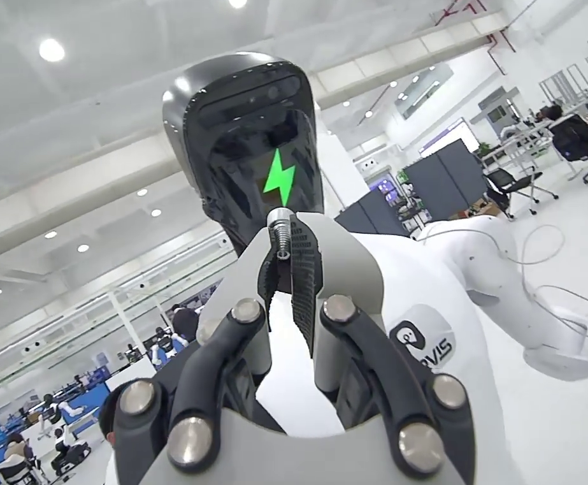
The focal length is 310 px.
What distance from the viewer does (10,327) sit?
571.2 centimetres

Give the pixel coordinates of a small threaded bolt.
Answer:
[279, 222]

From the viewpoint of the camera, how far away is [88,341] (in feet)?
19.31

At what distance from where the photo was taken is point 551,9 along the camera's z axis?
5191mm

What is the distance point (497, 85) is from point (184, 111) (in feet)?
27.15

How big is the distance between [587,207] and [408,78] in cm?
483.4

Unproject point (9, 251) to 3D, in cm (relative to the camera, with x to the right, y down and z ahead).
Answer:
(-453.3, 14.7, 482.2)

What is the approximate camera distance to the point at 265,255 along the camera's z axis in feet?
0.37

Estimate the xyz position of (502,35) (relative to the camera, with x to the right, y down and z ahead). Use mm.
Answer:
(4625, -4633, 6213)

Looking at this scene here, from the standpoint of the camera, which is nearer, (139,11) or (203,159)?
(203,159)

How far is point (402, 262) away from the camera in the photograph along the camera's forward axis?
356mm

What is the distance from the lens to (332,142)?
5146 millimetres

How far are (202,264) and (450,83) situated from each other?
672.3 cm

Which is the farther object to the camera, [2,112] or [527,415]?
[2,112]

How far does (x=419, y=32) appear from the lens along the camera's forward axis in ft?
19.98

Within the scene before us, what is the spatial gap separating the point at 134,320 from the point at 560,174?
306.23 inches

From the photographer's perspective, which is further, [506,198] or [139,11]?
[506,198]

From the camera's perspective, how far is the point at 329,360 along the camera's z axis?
3.56 inches
